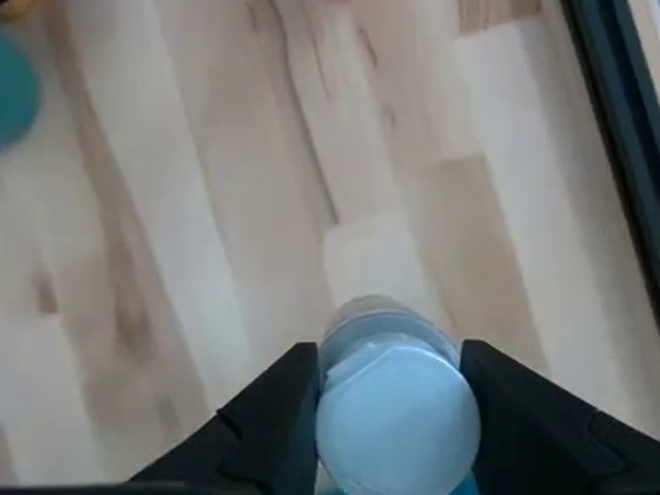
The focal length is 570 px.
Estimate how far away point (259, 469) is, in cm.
6.1
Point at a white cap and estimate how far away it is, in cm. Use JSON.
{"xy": [398, 428], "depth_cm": 9.0}
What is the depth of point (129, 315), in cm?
27.4
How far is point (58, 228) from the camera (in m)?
0.28
